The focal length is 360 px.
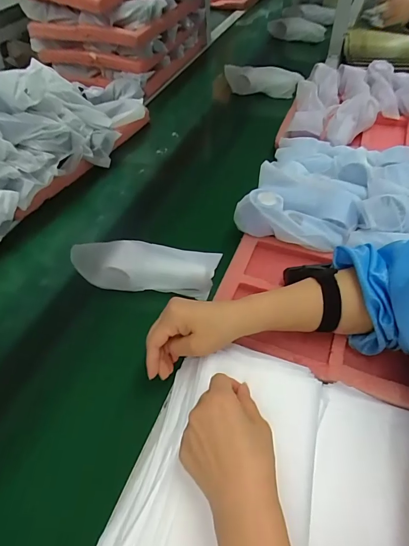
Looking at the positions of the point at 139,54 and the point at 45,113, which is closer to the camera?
the point at 45,113

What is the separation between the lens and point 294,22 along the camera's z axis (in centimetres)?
134.1

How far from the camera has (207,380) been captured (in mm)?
376

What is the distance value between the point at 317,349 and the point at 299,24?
1.413 meters

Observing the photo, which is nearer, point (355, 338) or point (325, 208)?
point (355, 338)

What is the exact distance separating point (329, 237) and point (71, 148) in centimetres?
49.2

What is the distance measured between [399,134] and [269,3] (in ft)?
6.428

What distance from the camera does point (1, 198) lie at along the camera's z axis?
0.586 metres

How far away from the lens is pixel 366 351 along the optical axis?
1.388 ft

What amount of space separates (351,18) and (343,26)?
0.088 meters

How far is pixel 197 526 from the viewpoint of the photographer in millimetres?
306

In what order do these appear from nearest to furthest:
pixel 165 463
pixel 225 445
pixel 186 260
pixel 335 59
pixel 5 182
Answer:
pixel 225 445 < pixel 165 463 < pixel 186 260 < pixel 5 182 < pixel 335 59

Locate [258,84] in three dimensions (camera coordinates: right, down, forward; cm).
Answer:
(14.5, -50.8, 95.9)

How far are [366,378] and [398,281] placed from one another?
4.62 inches

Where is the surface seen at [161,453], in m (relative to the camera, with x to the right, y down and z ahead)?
(-0.045, 0.185, 0.366)

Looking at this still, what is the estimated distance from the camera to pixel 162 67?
102.9 cm

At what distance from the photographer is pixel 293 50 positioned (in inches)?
50.81

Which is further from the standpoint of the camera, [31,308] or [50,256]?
[50,256]

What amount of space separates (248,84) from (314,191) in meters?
0.552

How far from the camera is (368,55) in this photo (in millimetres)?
1102

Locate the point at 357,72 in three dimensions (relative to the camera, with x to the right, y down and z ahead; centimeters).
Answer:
(37.2, -48.6, 86.3)

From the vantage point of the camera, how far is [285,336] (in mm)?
452

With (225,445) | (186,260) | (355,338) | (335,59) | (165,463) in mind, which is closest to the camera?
(225,445)
